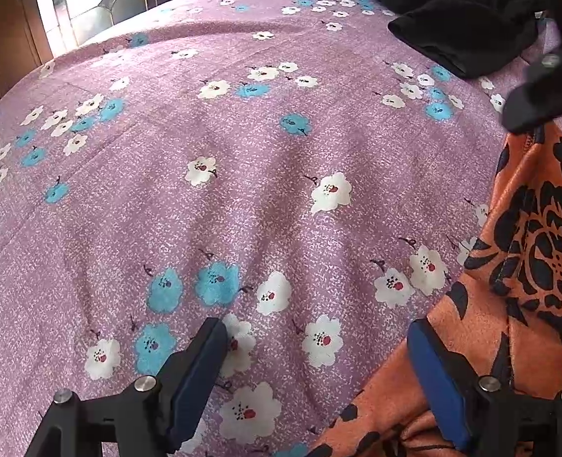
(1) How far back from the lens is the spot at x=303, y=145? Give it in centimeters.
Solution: 17.3 cm or so.
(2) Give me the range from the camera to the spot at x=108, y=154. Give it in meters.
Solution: Maybe 0.168 m.
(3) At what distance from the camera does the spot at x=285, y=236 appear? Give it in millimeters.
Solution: Maybe 138 mm.
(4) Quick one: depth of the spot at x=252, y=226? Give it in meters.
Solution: Roughly 0.140 m from the viewpoint.
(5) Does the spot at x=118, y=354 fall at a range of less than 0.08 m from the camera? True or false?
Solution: False
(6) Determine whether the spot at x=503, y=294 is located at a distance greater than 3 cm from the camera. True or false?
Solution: True
